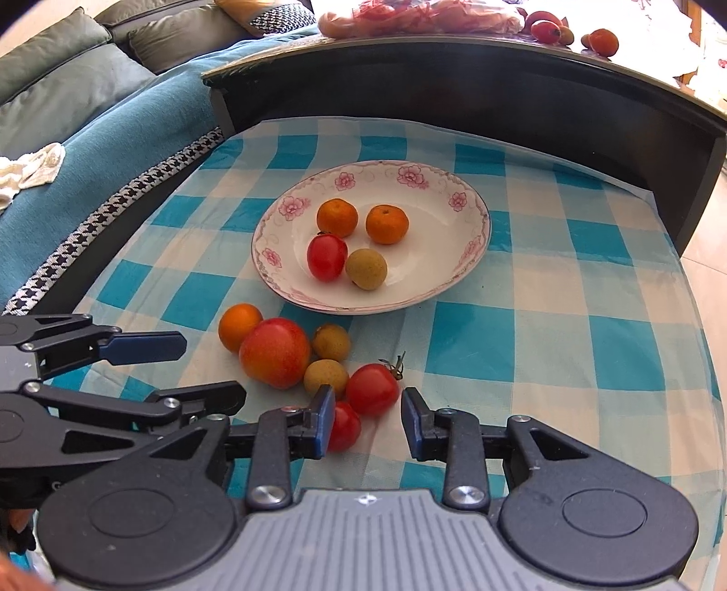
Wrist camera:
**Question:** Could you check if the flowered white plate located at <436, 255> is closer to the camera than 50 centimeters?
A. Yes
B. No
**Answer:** A

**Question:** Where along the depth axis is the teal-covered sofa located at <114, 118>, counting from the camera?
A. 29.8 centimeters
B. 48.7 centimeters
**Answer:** A

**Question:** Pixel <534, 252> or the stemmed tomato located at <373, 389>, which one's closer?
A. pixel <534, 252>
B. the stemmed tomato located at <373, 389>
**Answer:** B

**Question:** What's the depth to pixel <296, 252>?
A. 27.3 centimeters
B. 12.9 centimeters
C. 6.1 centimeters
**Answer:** A

